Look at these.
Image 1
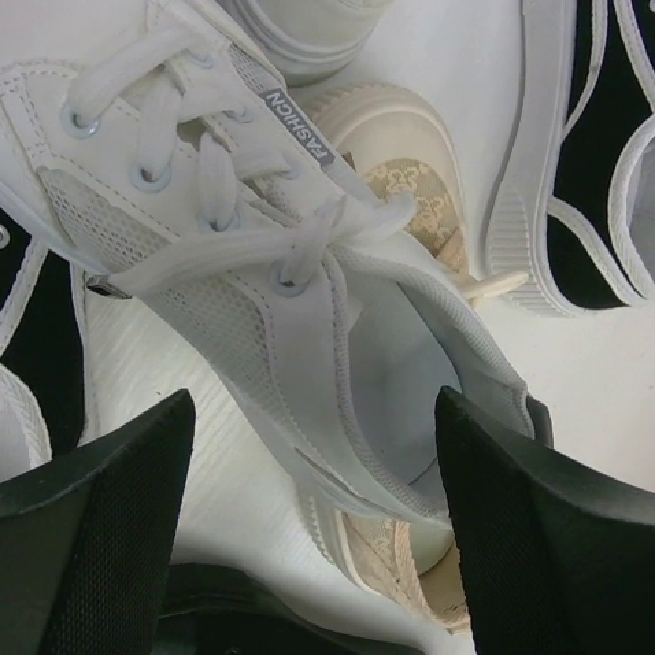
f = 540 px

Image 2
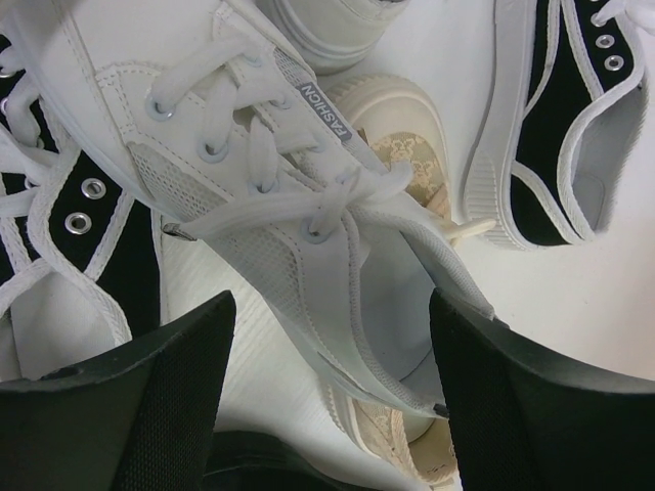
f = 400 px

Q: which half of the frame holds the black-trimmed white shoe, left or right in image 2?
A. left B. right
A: A.
